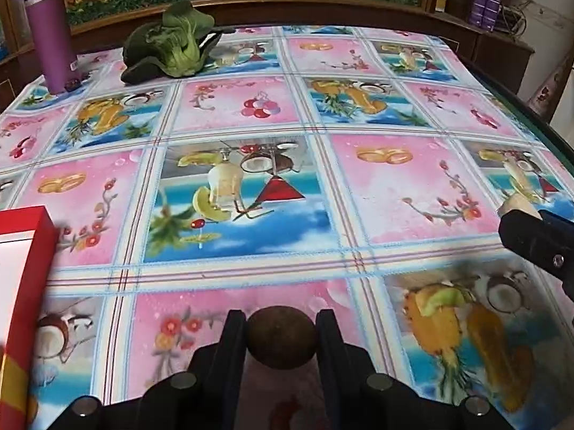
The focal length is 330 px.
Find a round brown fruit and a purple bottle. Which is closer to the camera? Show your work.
Round brown fruit: at (282, 338), depth ≈ 10.1 cm
Purple bottle: at (47, 30), depth ≈ 30.5 cm
Comparison: 10.1 < 30.5
Closer: round brown fruit
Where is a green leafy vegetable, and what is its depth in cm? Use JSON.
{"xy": [168, 45], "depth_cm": 32.9}
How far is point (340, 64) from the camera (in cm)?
41.1
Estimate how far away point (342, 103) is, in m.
0.322
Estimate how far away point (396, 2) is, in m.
1.045
